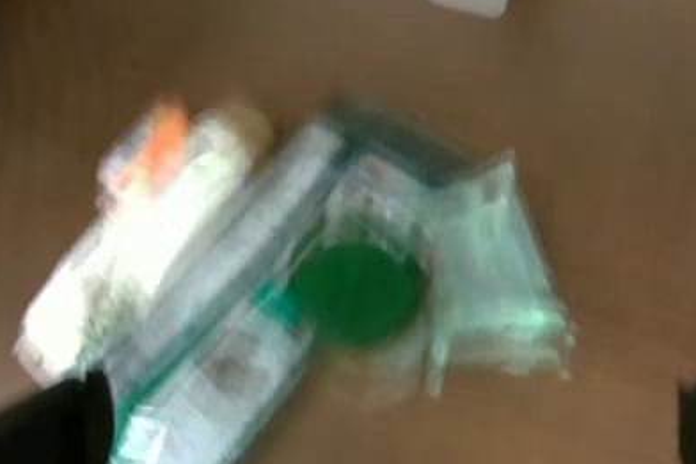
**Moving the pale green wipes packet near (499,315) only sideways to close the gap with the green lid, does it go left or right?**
Left.

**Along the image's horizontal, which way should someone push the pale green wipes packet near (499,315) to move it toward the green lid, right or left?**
Left.

